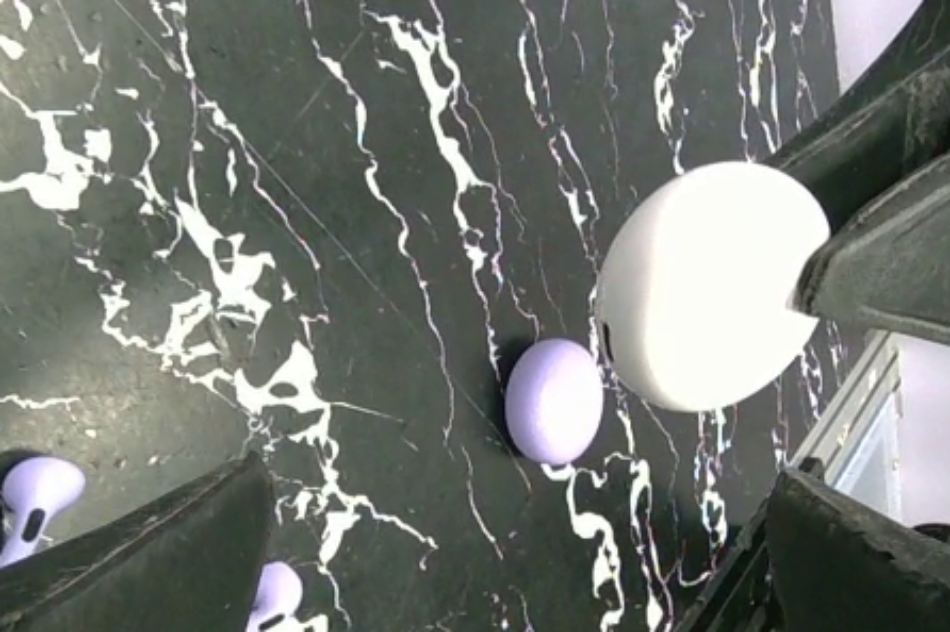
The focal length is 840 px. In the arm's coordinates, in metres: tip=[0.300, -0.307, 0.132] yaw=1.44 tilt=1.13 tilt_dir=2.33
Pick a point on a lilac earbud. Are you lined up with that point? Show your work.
Lilac earbud: at (39, 486)
Spot straight below the gripper: (171, 422)
Gap right in the image ≈ -0.037 m
Gap up in the image ≈ -0.010 m
Image right, in the arm's axes = (cos(yaw), sin(yaw)) = (cos(1.44), sin(1.44)) = (0.130, 0.991)
Image up, in the arm's axes = (-sin(yaw), cos(yaw)) = (-0.991, 0.130)
Move = gap right × image right + gap up × image up = -0.037 × (0.130, 0.991) + (-0.010) × (-0.991, 0.130) = (0.005, -0.038) m
Goal = tip + move = (0.300, -0.307) + (0.005, -0.038) = (0.305, -0.345) m
Distance to move = √(0.005² + (-0.038)²) = 0.038 m
Lined up (within 0.02 m)? 0.038 ≥ 0.02, so no
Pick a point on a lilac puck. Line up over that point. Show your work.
Lilac puck: at (554, 394)
Spot straight below the gripper: (171, 422)
Gap right in the image ≈ 0.141 m
Gap up in the image ≈ -0.004 m
Image right, in the arm's axes = (cos(yaw), sin(yaw)) = (cos(1.44), sin(1.44)) = (0.130, 0.991)
Image up, in the arm's axes = (-sin(yaw), cos(yaw)) = (-0.991, 0.130)
Move = gap right × image right + gap up × image up = 0.141 × (0.130, 0.991) + (-0.004) × (-0.991, 0.130) = (0.022, 0.139) m
Goal = tip + move = (0.300, -0.307) + (0.022, 0.139) = (0.322, -0.168) m
Distance to move = √(0.022² + 0.139²) = 0.141 m
Already lined up (within 0.02 m)? 0.141 ≥ 0.02, so no
